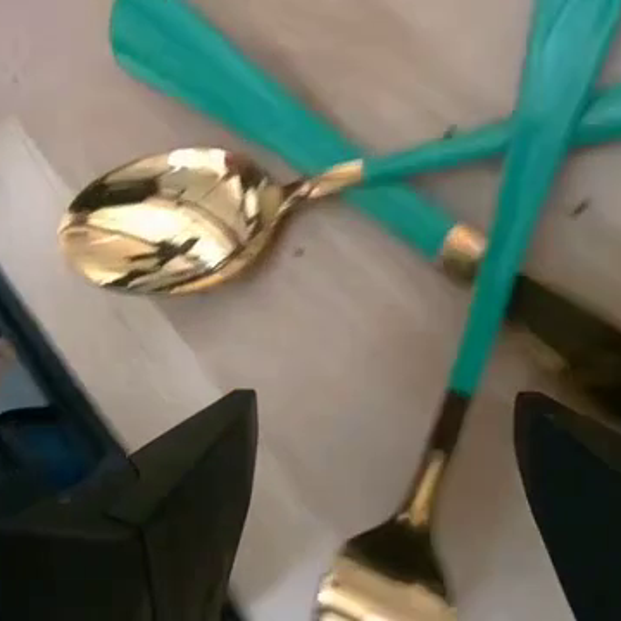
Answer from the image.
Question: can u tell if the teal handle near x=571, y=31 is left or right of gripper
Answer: Right.

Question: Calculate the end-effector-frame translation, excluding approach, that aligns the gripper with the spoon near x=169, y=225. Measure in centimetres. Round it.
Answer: Left: 5 cm, up: 3 cm.

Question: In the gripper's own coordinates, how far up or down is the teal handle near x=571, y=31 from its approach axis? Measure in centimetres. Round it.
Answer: Up: 7 cm.

